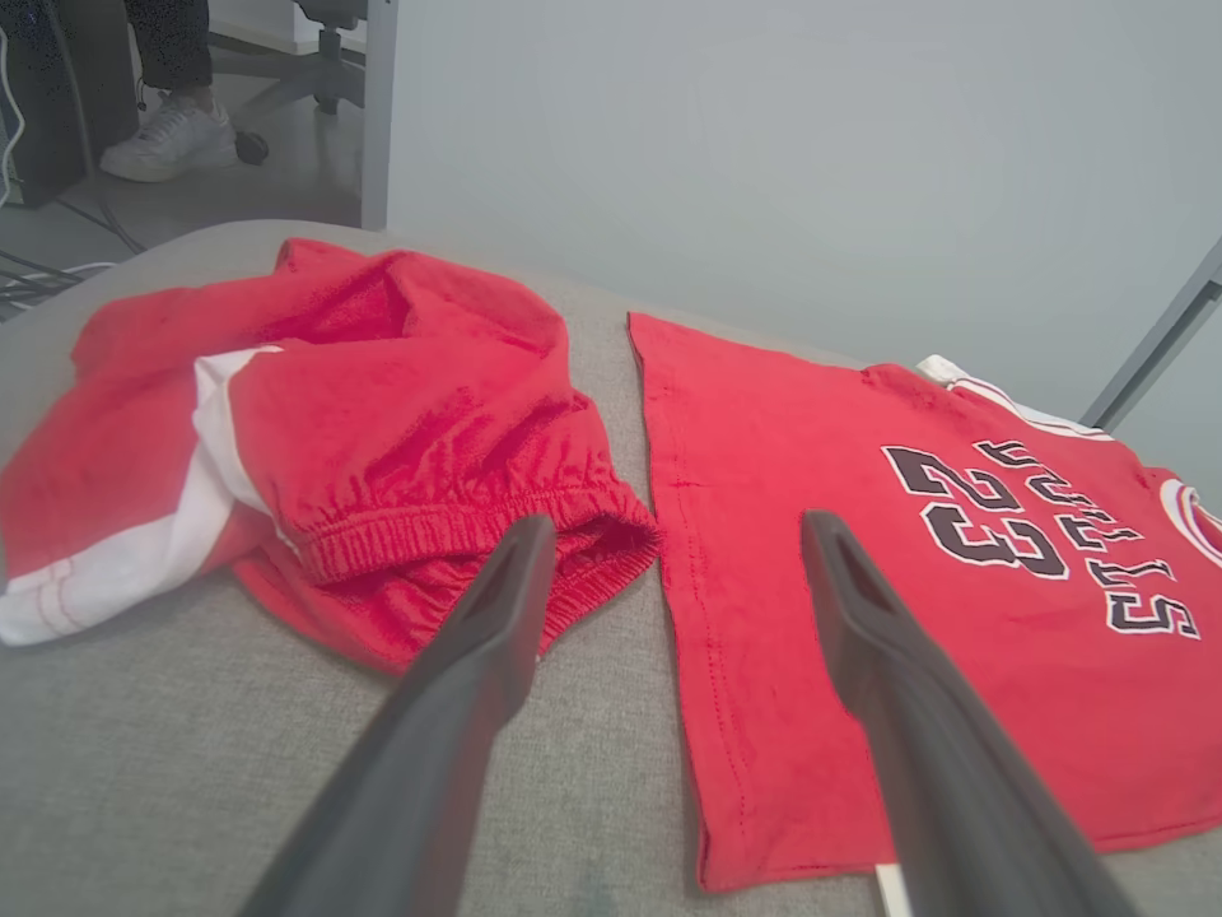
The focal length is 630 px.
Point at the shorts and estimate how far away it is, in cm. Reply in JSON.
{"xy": [383, 432], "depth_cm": 19.3}
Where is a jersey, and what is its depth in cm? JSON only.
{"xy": [969, 575], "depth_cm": 28.6}
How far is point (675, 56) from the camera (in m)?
0.618
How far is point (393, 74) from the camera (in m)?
0.628
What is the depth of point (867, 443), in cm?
35.7
